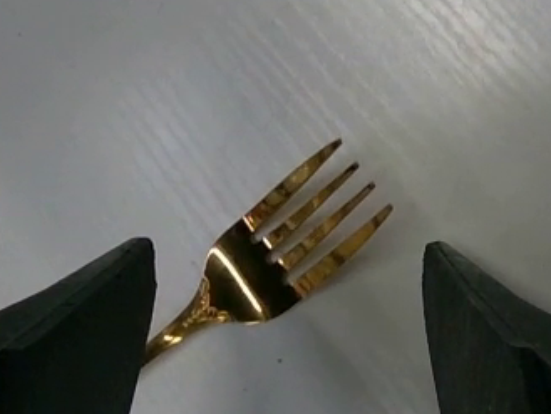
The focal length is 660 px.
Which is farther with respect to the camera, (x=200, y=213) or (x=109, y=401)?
(x=200, y=213)

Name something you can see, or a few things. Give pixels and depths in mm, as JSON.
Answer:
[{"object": "tines", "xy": [283, 252], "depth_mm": 173}]

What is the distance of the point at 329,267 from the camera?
6.60 inches

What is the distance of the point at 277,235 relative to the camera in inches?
6.81

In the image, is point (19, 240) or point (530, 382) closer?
point (530, 382)

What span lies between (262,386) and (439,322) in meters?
0.070

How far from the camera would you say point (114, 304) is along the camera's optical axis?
0.124 m

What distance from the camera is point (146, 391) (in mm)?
196

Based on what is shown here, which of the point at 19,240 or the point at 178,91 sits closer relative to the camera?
the point at 178,91

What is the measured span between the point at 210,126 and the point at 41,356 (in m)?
0.097

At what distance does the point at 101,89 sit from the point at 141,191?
0.031m

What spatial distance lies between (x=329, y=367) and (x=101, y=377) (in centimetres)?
7.4

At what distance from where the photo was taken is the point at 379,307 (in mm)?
168

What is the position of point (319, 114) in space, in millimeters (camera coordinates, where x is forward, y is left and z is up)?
(167, -11, 24)

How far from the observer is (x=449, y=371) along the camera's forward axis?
120mm

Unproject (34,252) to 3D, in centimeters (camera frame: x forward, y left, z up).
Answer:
(20.4, 7.3, -1.4)

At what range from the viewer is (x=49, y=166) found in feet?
0.650

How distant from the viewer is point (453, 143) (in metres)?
0.156
